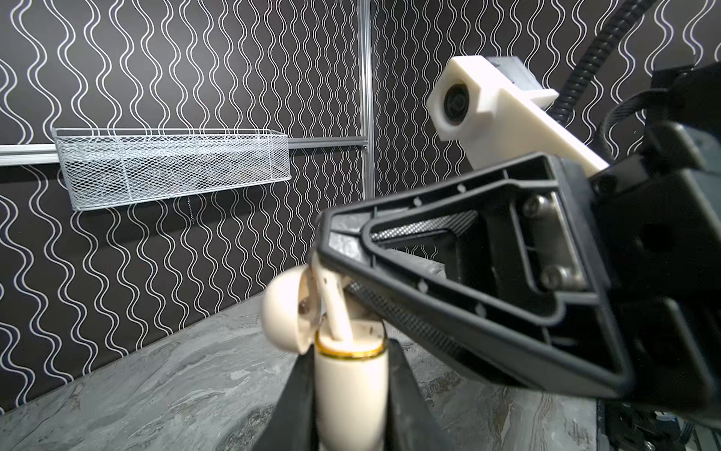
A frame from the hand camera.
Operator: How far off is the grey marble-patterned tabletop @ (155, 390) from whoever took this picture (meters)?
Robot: About 0.445 meters.
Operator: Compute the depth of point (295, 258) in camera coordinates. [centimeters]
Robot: About 86.1 centimeters.
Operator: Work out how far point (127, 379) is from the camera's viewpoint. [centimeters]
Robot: About 47.1 centimeters.
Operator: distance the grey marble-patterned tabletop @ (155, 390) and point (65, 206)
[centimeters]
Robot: About 35.7 centimeters.
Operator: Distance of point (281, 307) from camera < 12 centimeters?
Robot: Yes.
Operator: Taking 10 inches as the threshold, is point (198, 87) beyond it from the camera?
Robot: Yes.
